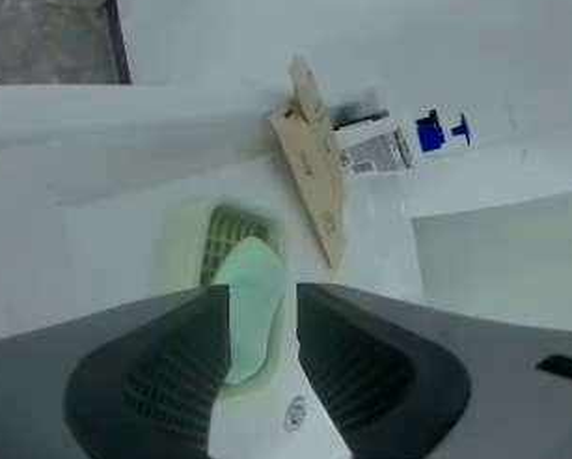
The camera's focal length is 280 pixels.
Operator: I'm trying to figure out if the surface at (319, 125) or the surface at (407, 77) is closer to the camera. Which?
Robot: the surface at (319, 125)
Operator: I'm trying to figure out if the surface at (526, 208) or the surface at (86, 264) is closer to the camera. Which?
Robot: the surface at (86, 264)
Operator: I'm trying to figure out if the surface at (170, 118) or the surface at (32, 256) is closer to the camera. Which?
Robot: the surface at (32, 256)
